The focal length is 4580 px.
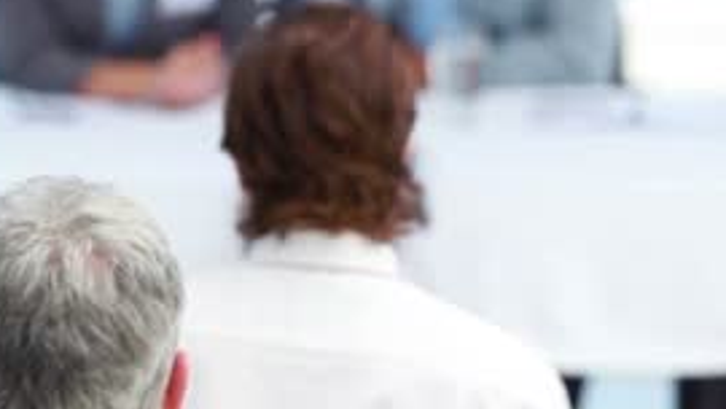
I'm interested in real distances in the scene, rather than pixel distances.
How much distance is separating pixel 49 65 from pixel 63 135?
24.4 inches

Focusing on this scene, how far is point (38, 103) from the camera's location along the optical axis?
657cm

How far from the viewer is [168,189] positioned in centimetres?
579

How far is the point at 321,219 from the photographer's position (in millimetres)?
4061

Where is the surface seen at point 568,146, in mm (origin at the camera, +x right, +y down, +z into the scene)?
(276, -78, 6160)

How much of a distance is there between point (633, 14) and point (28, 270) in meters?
6.91

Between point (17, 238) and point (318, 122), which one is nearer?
point (17, 238)

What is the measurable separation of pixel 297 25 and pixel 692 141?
2.04 m

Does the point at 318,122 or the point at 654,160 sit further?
the point at 654,160

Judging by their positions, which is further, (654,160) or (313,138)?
(654,160)

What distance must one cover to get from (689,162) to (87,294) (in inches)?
131

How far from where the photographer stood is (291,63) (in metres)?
4.17

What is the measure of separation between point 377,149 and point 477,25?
10.3 feet

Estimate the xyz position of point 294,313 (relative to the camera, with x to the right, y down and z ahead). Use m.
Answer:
(-0.06, 0.09, 3.96)

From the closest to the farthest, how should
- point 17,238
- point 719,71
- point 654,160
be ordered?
1. point 17,238
2. point 654,160
3. point 719,71

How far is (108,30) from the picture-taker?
23.3ft

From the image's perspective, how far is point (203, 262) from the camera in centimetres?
585

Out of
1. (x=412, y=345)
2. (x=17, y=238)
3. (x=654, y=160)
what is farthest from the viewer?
(x=654, y=160)

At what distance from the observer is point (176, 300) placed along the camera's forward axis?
2.78 metres

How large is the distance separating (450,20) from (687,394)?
91 cm

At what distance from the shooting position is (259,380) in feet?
12.9

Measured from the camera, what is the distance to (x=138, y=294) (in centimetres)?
272

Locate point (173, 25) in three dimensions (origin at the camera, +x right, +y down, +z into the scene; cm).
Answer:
(-29, -27, 701)
